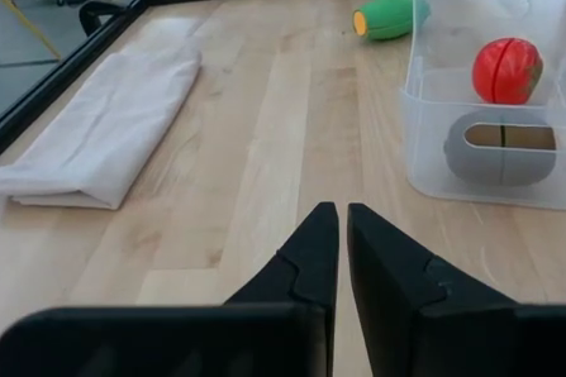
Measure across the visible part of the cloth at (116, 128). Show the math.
Physical span: about 22.6 cm
Edges: (28, 204), (199, 58)
Apparent span = sqrt((199 - 28)^2 + (204 - 58)^2) = 225 px
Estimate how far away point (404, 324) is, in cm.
6.4
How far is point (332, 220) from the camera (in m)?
0.093
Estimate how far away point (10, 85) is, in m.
2.500
